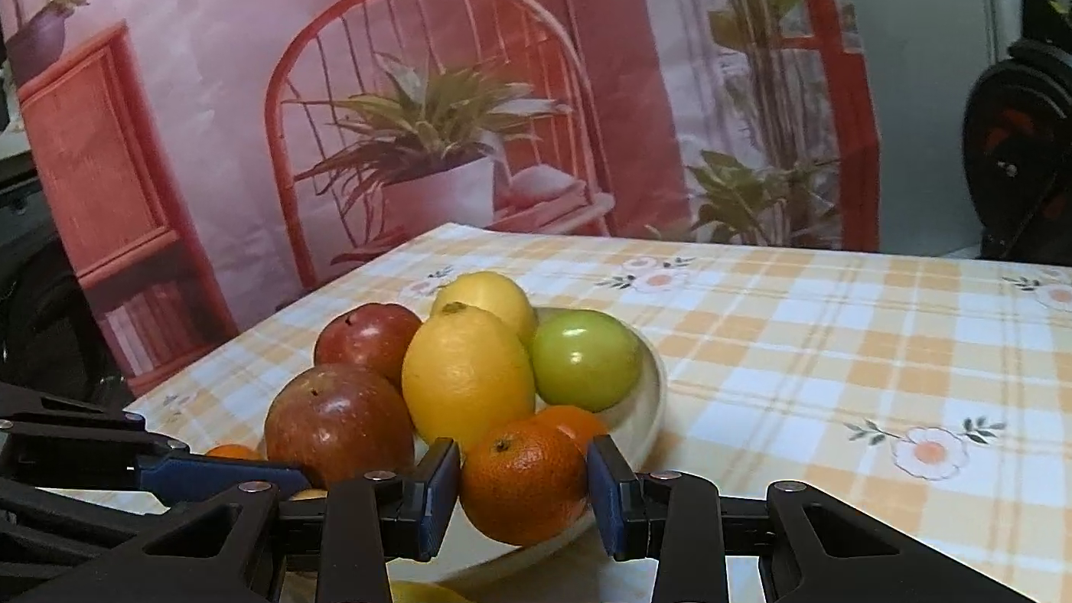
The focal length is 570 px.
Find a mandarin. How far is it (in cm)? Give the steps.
Pixel: (522, 484)
Edges: (467, 517), (578, 450)
Span in pixels = √((578 - 467)² + (517 - 450)²) = 130 px
Physical span ≈ 3.2 cm
Depth = focal length × physical span / span in pixels = 570 × 3.2 / 130 = 14.0 cm
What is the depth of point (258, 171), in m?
0.638
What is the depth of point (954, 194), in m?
1.115
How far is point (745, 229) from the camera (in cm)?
81.2
